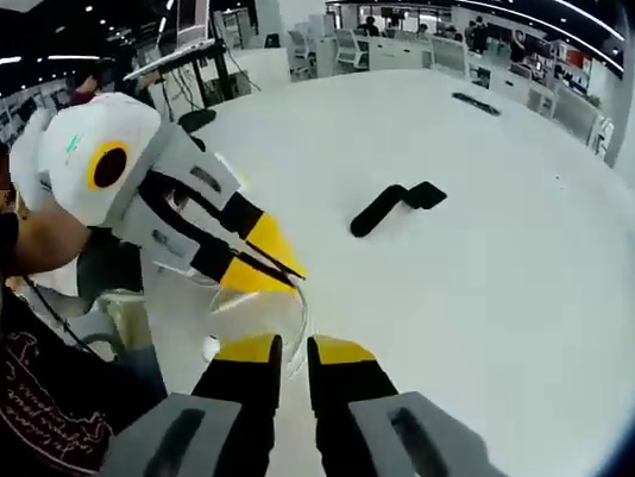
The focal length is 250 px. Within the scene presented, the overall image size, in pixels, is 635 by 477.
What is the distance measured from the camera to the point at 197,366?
15.1cm

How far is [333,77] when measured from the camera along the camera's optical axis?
68.5 centimetres

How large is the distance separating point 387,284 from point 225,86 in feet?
2.902

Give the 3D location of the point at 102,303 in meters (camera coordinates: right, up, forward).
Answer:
(-0.732, -0.240, 0.614)

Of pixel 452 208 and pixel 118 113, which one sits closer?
pixel 118 113

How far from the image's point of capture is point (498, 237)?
224 mm

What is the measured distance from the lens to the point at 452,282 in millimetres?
194

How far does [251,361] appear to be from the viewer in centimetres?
8.7

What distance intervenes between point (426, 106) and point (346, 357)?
1.930 ft

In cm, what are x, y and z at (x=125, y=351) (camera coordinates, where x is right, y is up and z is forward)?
(-38.7, -24.2, 36.8)

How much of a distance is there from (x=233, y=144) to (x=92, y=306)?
786 millimetres

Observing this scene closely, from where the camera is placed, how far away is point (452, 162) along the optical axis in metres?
0.321

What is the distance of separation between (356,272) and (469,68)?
2.452 metres

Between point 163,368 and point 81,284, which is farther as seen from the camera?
point 81,284

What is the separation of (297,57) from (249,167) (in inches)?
167.01

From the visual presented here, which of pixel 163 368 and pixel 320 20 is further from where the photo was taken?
pixel 320 20

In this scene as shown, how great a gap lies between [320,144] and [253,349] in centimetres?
32.1

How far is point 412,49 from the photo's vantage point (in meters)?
1.932

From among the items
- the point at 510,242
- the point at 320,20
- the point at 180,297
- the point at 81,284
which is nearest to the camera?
the point at 180,297

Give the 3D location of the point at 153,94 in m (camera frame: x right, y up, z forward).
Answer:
(-1.198, 1.077, 1.357)

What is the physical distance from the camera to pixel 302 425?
0.127 meters

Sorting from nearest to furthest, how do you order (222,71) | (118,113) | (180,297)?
(118,113) < (180,297) < (222,71)

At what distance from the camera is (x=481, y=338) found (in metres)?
0.157
